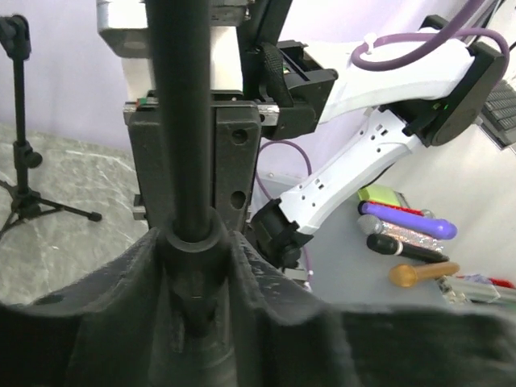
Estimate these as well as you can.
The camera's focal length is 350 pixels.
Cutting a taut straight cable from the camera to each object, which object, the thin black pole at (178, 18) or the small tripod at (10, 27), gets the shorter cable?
The thin black pole.
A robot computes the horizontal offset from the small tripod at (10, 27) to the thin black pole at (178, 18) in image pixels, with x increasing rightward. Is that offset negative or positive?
Positive.
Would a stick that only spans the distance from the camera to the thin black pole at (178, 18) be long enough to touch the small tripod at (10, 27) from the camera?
No.
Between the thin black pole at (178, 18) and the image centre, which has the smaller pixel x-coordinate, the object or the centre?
The object.
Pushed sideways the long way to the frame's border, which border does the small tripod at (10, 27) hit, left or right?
Right.
